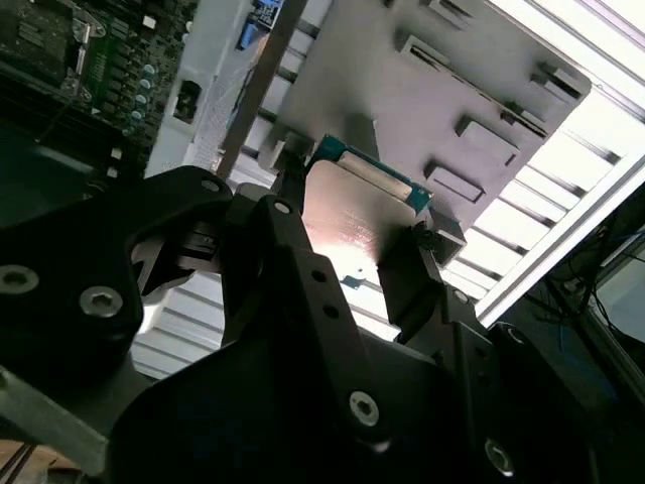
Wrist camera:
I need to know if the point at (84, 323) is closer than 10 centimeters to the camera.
Yes
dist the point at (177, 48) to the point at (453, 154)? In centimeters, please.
Around 24.9 centimeters
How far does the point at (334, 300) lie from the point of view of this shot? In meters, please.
Around 0.081 meters
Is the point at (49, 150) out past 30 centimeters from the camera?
Yes
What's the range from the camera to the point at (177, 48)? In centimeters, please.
Around 31.1 centimeters
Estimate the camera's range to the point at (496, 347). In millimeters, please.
Around 106 millimeters
